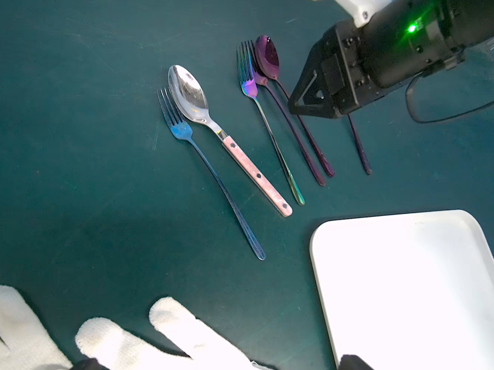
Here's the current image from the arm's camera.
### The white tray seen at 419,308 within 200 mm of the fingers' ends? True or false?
False

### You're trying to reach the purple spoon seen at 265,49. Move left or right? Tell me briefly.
right

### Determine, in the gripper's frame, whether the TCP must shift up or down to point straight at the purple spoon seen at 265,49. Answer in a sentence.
Go up.

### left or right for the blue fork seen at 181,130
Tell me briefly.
Left, judging by the image.

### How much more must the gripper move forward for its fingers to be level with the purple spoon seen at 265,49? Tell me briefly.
Still 338 mm.

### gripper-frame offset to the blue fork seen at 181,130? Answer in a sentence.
The TCP reaches the blue fork seen at 181,130 after a tool-frame translation of 45 mm to the left, 43 mm up and 234 mm forward.

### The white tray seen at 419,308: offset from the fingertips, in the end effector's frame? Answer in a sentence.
It's 251 mm to the right, 149 mm down and 165 mm forward.

